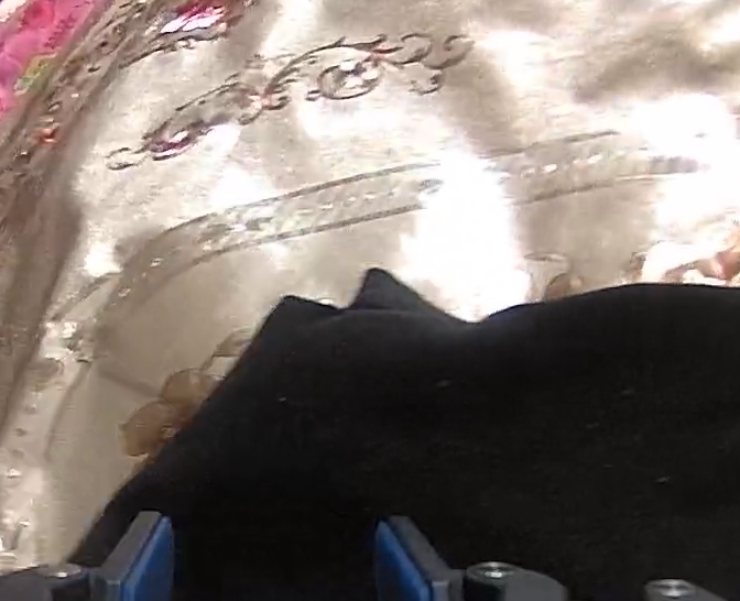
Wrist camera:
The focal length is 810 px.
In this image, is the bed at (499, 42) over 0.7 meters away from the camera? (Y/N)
N
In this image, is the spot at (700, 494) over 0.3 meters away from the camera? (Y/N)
N
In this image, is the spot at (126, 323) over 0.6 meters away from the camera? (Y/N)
N
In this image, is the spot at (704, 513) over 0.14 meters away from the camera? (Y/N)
Y
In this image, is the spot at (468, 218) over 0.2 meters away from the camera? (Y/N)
Y
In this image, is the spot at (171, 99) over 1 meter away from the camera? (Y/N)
N
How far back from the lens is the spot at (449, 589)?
0.092 meters
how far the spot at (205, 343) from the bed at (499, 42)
0.210 meters
